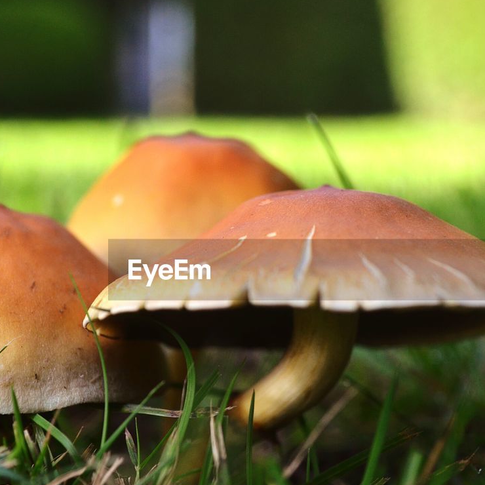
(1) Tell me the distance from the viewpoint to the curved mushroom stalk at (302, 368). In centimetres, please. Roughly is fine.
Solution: 17
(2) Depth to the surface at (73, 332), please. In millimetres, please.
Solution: 156
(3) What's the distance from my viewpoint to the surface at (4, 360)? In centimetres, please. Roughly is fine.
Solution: 15
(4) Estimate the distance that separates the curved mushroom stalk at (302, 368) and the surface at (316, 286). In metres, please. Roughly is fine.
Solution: 0.04
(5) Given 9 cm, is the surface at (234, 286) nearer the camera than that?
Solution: Nope
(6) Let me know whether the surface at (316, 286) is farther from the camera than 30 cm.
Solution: Nope
